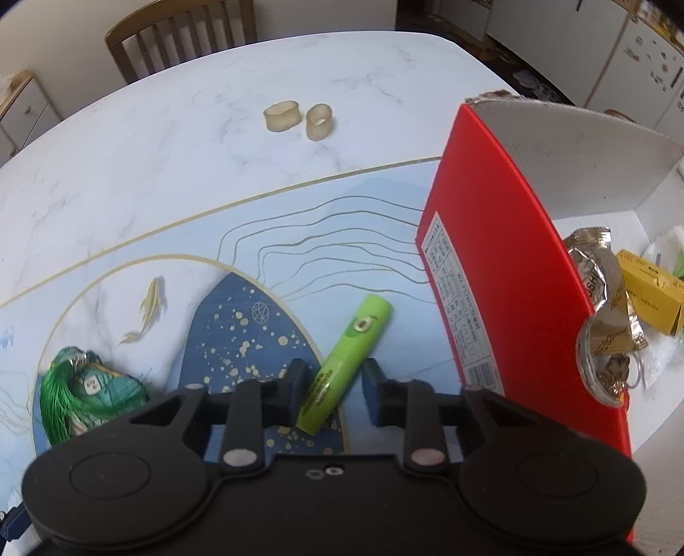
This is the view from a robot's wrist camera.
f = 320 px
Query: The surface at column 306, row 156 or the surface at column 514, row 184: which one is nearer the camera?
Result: surface at column 514, row 184
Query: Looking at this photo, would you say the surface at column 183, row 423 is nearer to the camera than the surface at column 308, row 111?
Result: yes
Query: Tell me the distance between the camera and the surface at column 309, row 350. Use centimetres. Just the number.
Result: 17.6
